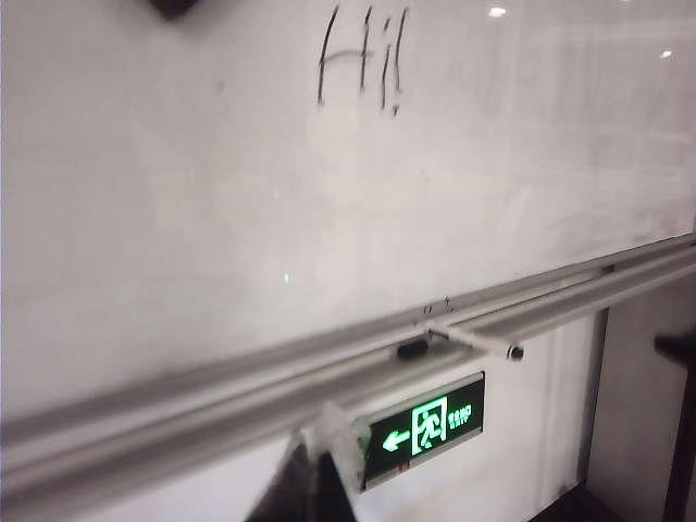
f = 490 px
Depth ordering question: point column 612, row 482 in front of point column 678, row 195 relative to the camera? (yes/no)
no
Guess how far point column 458, row 501 is from the lens. Give it in millimetres. Roughly is fine.
approximately 1236mm
point column 199, row 124 further than 200mm from cam
(yes/no)
yes
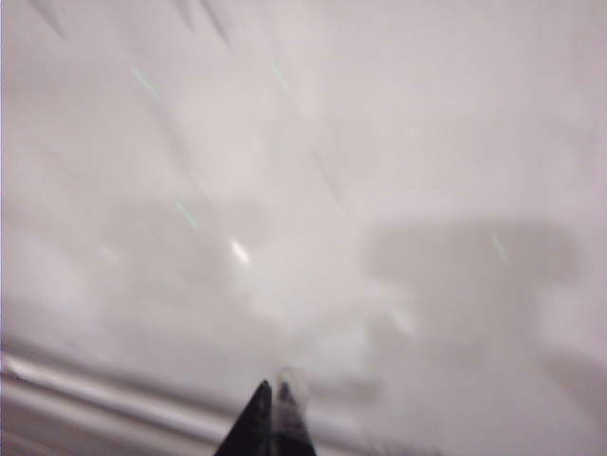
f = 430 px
Depth ordering question: point column 130, row 85 in front of point column 585, row 284 relative to the camera? (yes/no)
no
Guess how far point column 166, row 194 is from the lens. Give it in millimetres. Roughly is fine.
approximately 227mm
point column 235, row 223 further than 420mm from cam
(yes/no)
no
